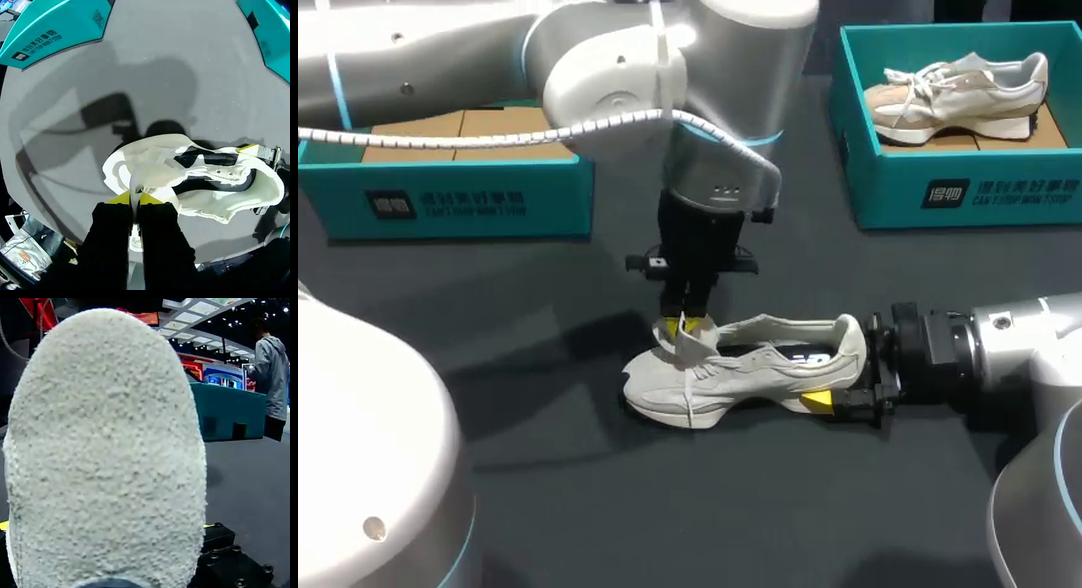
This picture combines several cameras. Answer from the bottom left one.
The distance from the camera to the shoe at pixel 103,467 comes out to 5 cm.
The depth of the spot at pixel 236,329 exceeds that of the spot at pixel 0,484 by 480 cm.
Taking depth into account, the spot at pixel 248,399 and the shoe at pixel 103,467 are 55 cm apart.
